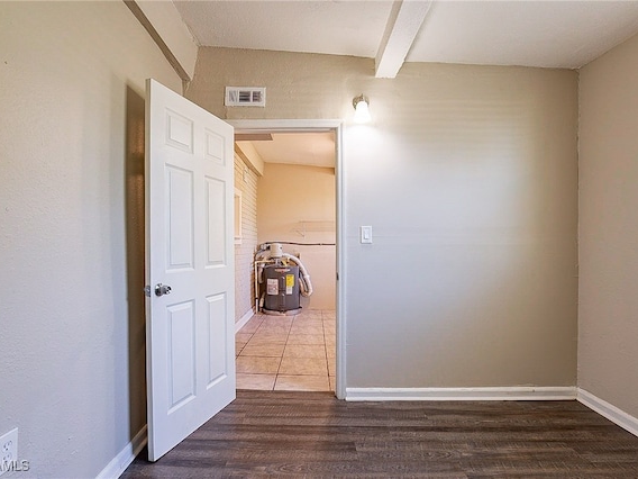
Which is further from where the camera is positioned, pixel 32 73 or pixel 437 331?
pixel 437 331

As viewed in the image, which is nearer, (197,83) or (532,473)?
(532,473)

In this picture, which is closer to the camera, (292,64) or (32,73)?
(32,73)

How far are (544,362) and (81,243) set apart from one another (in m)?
2.89

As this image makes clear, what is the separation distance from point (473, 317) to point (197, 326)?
1844 mm

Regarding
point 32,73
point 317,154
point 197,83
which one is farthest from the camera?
point 317,154

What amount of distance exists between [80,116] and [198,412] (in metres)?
1.68

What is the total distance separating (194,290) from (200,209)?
477 millimetres

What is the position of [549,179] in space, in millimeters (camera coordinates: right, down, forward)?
(1604, -418, 2477)

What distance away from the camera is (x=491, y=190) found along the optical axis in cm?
246

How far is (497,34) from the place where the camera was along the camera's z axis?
212 cm

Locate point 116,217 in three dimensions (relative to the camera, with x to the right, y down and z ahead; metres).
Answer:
(-0.97, -0.10, 1.65)

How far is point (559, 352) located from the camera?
2.49 meters

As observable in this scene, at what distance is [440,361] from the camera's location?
2.47 m

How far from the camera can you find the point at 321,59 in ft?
8.05

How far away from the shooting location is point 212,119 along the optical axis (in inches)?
86.3

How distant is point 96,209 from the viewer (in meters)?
1.51

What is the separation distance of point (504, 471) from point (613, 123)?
2122 millimetres

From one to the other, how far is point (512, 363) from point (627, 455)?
724 mm

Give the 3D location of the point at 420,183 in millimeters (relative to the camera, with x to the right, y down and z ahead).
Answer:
(705, -387, 2454)

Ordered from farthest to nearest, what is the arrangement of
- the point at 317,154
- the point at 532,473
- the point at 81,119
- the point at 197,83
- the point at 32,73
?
1. the point at 317,154
2. the point at 197,83
3. the point at 532,473
4. the point at 81,119
5. the point at 32,73

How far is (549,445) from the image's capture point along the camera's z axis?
1.93 m

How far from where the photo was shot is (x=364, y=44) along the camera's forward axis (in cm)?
229
